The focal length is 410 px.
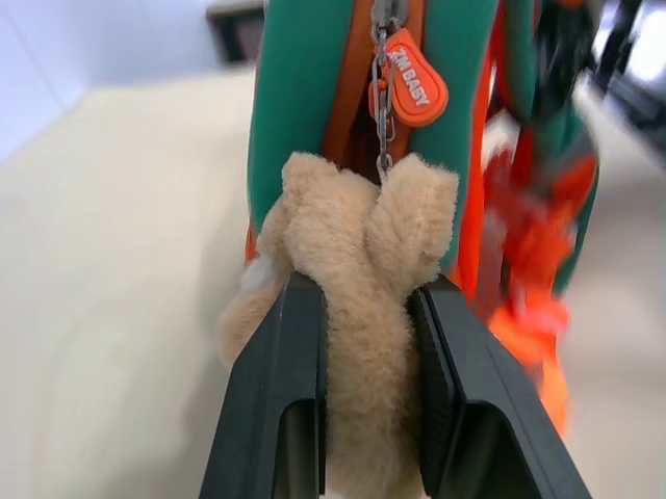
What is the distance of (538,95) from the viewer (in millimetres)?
155

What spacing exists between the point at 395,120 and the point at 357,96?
20mm

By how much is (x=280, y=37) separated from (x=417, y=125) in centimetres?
5.2

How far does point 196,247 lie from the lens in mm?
344

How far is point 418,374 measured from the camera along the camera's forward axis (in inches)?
2.77

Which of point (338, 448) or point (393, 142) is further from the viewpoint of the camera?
point (393, 142)

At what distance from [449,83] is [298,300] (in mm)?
74

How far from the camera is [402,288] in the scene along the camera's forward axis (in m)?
0.07

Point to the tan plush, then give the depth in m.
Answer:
[364, 311], 0.072 m

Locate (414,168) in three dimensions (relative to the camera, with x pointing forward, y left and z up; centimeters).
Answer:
(8.2, -1.6, 1.7)

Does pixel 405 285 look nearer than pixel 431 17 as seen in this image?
Yes

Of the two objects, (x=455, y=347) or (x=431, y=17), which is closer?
(x=455, y=347)

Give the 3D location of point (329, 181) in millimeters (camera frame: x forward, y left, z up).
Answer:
(92, 1, 16)

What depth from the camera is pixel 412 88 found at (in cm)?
10.4

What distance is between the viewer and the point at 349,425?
0.07m

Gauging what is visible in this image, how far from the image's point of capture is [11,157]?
1.827ft

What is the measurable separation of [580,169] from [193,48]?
0.88 m

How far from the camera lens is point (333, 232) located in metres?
0.08
